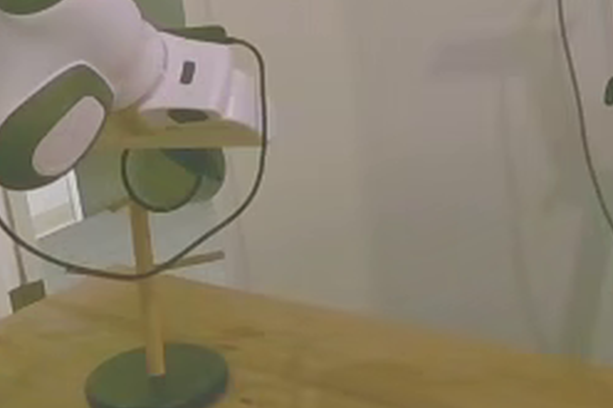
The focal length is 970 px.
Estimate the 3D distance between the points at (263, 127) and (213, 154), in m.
0.111
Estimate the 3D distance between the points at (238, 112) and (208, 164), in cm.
14.2
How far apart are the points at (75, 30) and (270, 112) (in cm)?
21.9
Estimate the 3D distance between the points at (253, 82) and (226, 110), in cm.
4.0
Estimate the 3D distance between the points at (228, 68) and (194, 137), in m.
0.093
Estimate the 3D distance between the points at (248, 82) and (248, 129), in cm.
4.0
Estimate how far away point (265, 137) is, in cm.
84.6
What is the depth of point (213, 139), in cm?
86.7
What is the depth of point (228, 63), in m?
0.804
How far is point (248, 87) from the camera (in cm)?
82.4
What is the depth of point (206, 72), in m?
0.797
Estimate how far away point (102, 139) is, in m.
0.909
